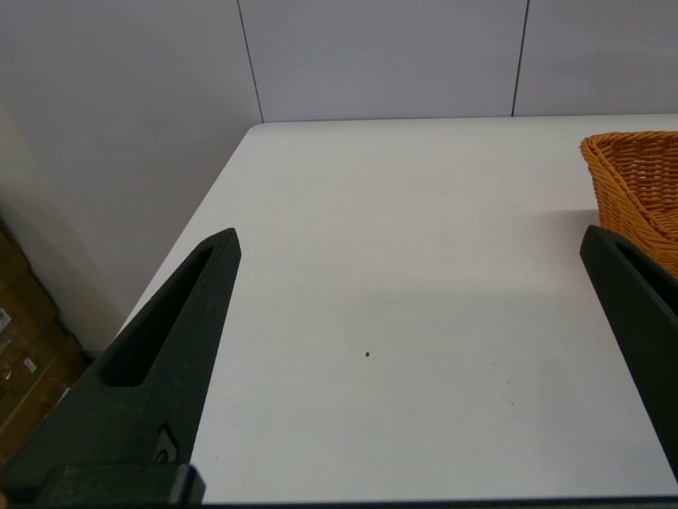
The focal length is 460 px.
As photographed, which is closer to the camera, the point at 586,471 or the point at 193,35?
the point at 586,471

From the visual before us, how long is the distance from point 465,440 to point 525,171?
1.270 feet

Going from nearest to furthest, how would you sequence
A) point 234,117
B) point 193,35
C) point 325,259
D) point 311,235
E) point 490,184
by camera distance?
point 325,259 < point 311,235 < point 490,184 < point 193,35 < point 234,117

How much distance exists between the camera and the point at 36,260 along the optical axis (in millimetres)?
1158

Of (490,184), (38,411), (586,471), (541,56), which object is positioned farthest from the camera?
(38,411)

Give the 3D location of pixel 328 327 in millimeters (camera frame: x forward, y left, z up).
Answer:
(392, 8, -63)

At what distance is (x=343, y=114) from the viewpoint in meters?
0.74

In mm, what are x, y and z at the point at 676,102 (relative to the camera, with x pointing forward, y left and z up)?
(659, -526, 239)

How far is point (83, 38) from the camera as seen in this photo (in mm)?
730

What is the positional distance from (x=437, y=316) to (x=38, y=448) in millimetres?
347

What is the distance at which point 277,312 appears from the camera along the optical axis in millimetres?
413

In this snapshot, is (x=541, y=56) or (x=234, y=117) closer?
(x=541, y=56)

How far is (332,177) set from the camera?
0.60 m

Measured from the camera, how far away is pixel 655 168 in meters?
0.43

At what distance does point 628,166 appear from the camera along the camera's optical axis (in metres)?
0.43

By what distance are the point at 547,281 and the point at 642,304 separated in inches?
13.53

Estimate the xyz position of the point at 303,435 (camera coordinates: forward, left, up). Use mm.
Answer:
(315, 24, -125)

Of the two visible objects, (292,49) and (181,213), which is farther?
(181,213)

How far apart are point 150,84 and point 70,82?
134mm

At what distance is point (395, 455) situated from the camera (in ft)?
0.97

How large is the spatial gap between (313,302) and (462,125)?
41.8cm

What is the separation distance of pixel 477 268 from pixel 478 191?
0.475 feet

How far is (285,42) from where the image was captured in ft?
2.24
